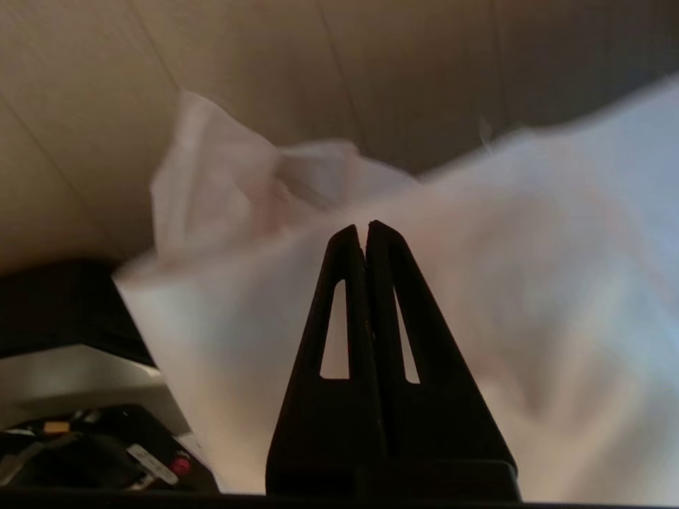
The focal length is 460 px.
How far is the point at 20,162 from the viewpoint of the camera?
57.6cm

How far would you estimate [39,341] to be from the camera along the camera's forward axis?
0.472 meters

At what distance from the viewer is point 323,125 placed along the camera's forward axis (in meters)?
0.611

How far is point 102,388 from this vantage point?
0.479 m

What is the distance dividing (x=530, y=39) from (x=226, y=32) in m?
0.370

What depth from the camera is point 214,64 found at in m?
0.552

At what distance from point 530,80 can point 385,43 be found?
0.202 meters

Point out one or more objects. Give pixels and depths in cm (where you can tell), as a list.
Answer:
- wooden floor (10, 141): 55.8 cm
- blurred white duvet (506, 317)

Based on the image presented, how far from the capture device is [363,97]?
59.4 centimetres

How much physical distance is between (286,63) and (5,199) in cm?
41.4

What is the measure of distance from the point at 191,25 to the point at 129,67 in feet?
0.301

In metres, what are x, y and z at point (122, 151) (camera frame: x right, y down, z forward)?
(-0.282, -0.134, 0.592)

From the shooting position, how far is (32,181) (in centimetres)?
59.2

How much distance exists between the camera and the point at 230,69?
1.829ft

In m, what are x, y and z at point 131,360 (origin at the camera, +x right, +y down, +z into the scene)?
(-0.217, 0.111, 0.474)

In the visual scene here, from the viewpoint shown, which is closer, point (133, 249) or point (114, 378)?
point (114, 378)
